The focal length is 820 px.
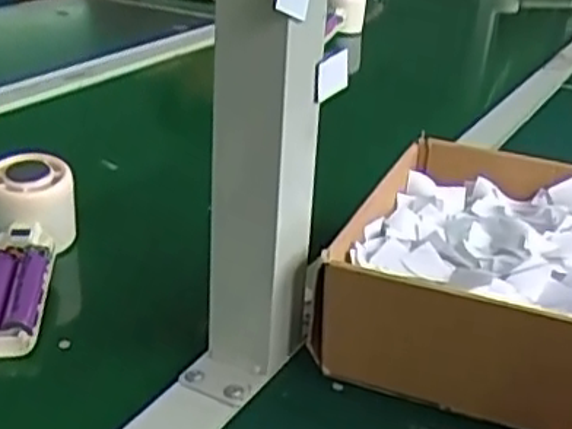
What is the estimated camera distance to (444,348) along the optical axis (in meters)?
0.415

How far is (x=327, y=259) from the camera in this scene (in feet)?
1.419

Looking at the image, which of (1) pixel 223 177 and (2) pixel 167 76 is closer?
(1) pixel 223 177

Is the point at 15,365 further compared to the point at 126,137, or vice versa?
the point at 126,137

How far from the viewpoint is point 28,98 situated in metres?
0.905

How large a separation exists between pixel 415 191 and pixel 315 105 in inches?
7.09

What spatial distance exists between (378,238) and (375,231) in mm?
16

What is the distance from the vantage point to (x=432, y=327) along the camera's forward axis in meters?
0.413

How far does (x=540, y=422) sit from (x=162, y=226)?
0.645 meters

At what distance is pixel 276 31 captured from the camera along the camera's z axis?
1.204ft

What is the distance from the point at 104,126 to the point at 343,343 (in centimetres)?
58.2

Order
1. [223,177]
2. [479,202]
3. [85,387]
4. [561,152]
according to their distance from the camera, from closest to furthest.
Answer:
[223,177], [85,387], [479,202], [561,152]

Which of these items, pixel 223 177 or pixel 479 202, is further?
pixel 479 202

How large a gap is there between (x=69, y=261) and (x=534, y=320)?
0.325 m

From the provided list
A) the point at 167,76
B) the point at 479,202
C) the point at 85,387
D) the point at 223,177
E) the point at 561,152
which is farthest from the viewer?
the point at 561,152

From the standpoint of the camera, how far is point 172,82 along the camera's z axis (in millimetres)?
940

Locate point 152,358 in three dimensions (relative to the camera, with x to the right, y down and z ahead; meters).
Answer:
(-0.078, 0.084, 0.479)

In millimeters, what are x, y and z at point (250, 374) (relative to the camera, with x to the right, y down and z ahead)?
(-19, 87, 447)

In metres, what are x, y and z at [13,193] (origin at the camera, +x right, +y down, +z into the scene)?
(-0.178, -0.014, 0.538)

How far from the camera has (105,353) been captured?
47.8 centimetres

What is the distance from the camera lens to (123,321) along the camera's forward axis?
48.4 centimetres

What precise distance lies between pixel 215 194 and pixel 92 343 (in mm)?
122

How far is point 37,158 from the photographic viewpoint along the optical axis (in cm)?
56.8
